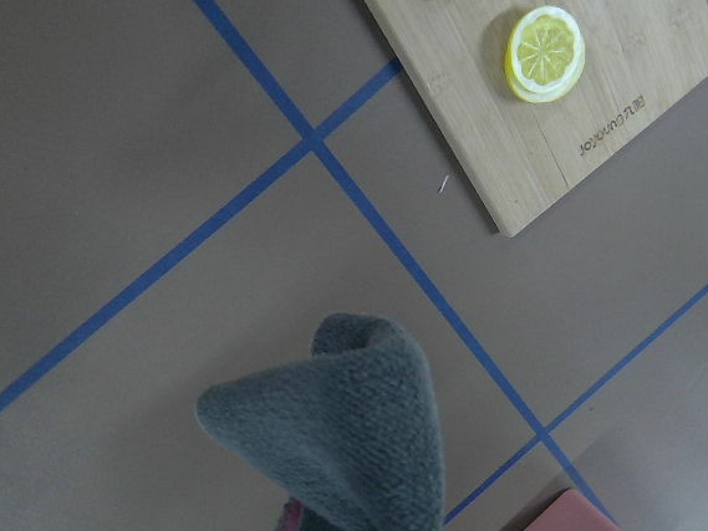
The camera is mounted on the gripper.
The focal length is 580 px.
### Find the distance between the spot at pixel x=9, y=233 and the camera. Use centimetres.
36.4 centimetres

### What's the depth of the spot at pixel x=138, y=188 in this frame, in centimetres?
38.0 centimetres

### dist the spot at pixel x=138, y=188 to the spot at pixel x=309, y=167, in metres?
0.114 metres

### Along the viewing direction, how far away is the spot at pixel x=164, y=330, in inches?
16.5 inches

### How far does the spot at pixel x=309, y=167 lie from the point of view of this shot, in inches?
16.2 inches

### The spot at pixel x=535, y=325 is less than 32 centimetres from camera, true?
No

